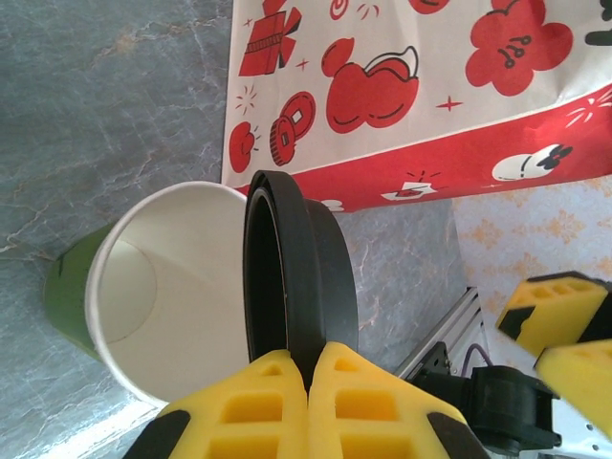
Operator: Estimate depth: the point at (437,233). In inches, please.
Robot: 24.2 inches
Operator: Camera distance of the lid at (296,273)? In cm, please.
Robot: 8.8 centimetres
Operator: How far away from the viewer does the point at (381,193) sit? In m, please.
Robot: 0.255 metres
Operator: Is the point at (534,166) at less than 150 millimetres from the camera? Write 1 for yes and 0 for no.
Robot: 0
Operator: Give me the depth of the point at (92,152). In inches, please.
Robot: 8.7 inches
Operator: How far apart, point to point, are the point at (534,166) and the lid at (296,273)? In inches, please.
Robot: 7.0 inches
